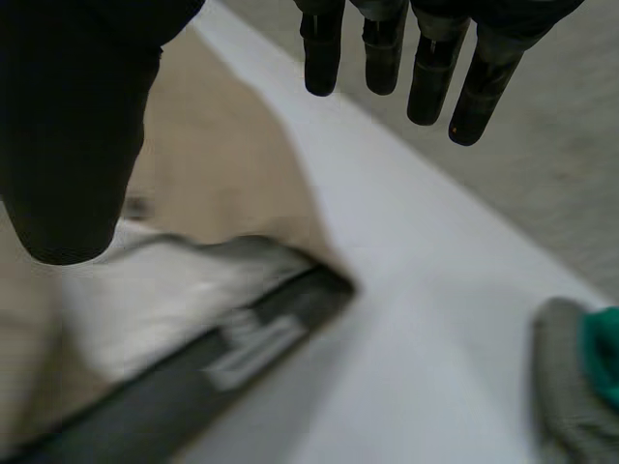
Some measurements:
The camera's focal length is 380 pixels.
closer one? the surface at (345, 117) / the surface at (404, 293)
the surface at (404, 293)
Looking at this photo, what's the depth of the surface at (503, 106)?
about 0.608m
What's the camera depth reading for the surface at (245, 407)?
about 0.214m
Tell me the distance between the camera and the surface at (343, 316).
about 0.302m
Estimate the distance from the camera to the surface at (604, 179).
about 0.570m
